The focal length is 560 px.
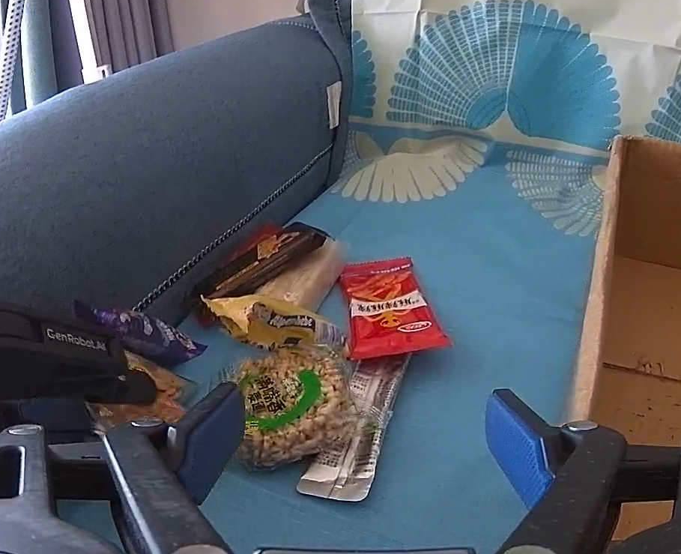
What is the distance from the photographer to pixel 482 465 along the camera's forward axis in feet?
0.997

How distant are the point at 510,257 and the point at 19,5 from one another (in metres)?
0.706

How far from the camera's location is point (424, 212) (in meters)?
0.548

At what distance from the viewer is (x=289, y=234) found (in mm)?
444

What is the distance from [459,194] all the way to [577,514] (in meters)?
0.528

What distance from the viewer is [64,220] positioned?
32.4 cm

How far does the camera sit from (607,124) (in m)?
0.550

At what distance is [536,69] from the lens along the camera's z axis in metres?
0.564

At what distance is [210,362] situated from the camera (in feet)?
1.300

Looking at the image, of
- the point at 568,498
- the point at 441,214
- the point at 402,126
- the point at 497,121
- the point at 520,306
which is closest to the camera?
the point at 568,498

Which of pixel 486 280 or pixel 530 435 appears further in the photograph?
pixel 486 280

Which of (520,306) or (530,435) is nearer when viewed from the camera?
(530,435)

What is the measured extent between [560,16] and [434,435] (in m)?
0.477

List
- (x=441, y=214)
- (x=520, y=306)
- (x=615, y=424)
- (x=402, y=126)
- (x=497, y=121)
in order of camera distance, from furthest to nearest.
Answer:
1. (x=402, y=126)
2. (x=497, y=121)
3. (x=441, y=214)
4. (x=520, y=306)
5. (x=615, y=424)

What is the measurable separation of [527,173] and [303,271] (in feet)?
0.992

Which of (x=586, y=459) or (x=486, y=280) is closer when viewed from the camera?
(x=586, y=459)

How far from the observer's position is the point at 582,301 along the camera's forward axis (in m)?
0.419

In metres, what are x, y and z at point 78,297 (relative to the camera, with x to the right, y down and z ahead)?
(-0.169, 0.014, 0.334)

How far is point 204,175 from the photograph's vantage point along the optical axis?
17.31 inches

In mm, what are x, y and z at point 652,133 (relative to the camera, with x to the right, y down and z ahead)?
(338, -155, 530)

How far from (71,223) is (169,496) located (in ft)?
0.988

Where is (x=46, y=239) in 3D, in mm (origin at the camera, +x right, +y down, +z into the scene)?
(-180, -22, 310)

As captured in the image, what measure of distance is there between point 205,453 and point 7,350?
0.099m
